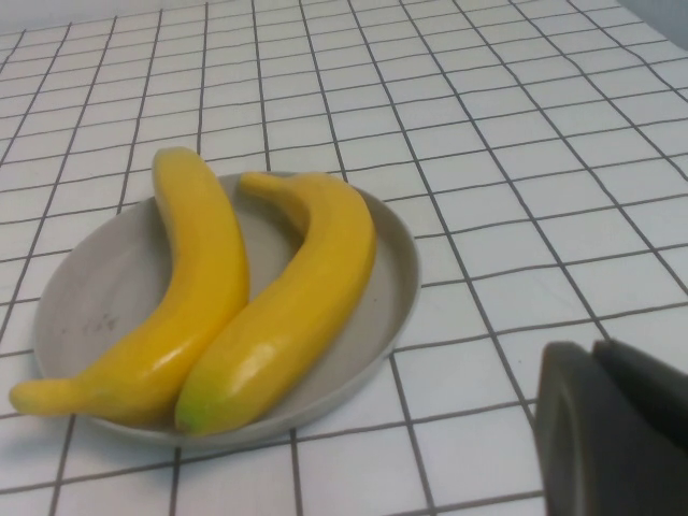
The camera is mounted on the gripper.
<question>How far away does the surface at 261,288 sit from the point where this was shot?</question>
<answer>Roughly 34.9 centimeters.</answer>
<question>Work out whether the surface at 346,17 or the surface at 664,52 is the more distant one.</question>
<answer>The surface at 346,17.</answer>
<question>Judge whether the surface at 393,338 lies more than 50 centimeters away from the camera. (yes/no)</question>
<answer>No.</answer>
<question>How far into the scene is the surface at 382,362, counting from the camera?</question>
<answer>Roughly 30.5 centimeters.</answer>
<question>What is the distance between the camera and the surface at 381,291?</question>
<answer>Roughly 33.6 centimeters.</answer>
